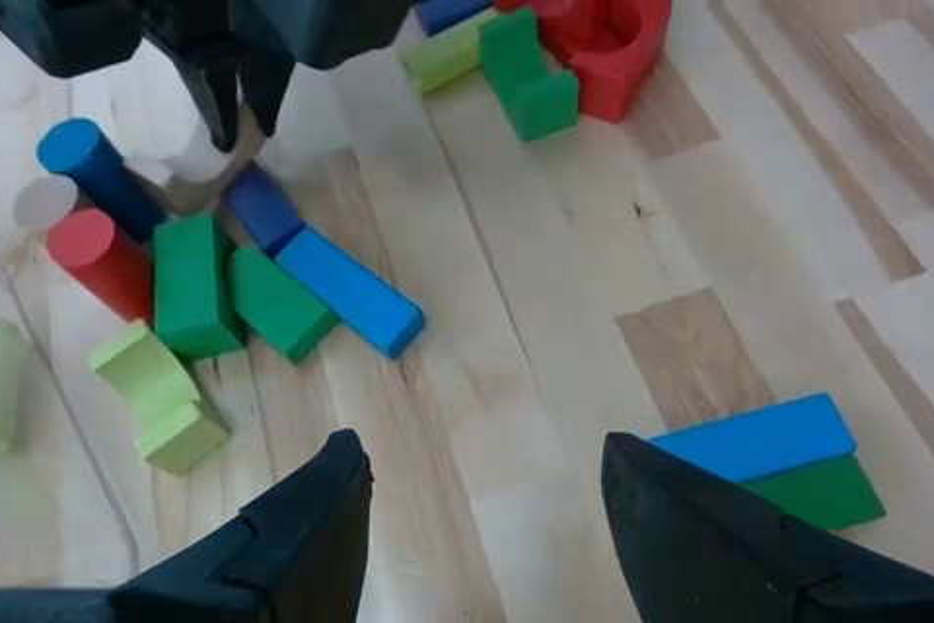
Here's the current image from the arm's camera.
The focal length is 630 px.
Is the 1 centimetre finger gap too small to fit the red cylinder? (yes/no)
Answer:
Yes
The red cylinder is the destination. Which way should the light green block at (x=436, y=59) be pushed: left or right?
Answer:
left
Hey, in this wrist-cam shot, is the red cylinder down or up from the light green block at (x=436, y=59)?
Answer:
down
